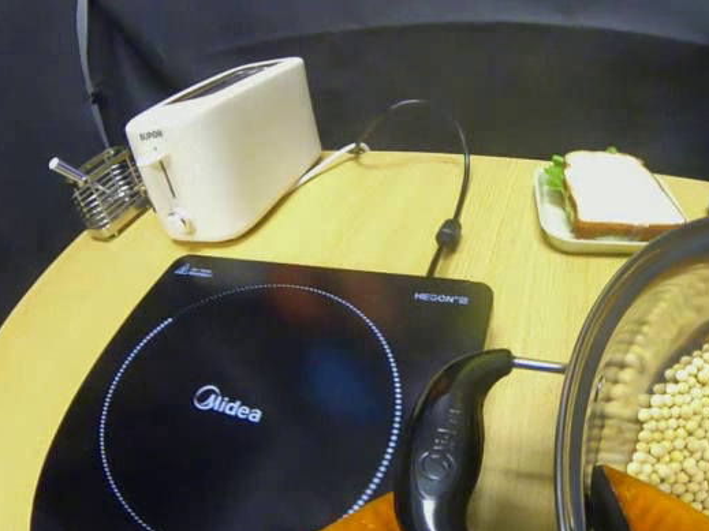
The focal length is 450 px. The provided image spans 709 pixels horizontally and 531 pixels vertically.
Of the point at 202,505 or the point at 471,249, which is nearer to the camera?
the point at 202,505

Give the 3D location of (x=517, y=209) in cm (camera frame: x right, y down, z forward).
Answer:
(15.3, -6.3, 39.6)

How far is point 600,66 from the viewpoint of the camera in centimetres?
43.9

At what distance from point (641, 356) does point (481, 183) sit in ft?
1.09

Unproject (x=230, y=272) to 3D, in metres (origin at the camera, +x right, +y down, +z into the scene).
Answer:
(-0.097, 0.005, 0.327)

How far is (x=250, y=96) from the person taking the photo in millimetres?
411

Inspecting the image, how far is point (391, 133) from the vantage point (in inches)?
24.00

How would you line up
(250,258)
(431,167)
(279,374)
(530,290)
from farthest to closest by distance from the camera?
(431,167) → (250,258) → (530,290) → (279,374)

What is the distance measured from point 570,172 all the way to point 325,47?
413mm

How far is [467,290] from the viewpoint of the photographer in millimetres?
256

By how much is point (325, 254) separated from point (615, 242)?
25.1cm

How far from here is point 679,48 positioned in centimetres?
37.6

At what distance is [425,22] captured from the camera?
49.5 centimetres

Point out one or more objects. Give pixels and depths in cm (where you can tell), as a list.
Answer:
- white plate [553,217]: 35.6 cm
- flat black induction cooktop [253,421]: 21.6 cm
- white box toaster [223,148]: 39.5 cm
- small wire rack [105,189]

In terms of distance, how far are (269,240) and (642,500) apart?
400mm

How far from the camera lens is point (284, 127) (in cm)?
48.5

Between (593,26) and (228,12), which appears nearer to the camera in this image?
(593,26)

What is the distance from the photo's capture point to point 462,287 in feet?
0.85
